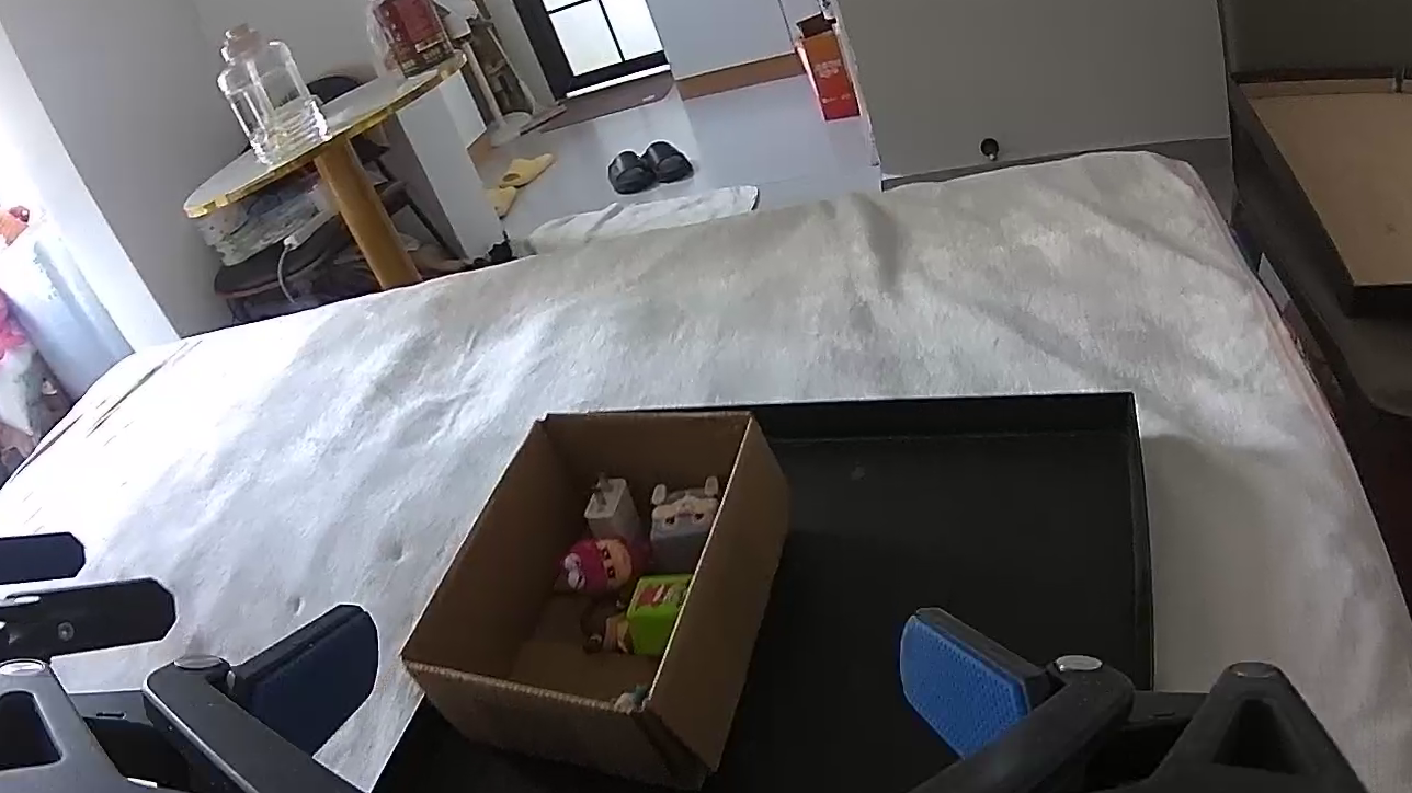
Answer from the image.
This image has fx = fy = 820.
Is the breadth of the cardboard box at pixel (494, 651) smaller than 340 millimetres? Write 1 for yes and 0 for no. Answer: 1
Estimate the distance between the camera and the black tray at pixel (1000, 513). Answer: 434 millimetres
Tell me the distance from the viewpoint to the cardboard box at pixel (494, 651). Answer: 451 millimetres
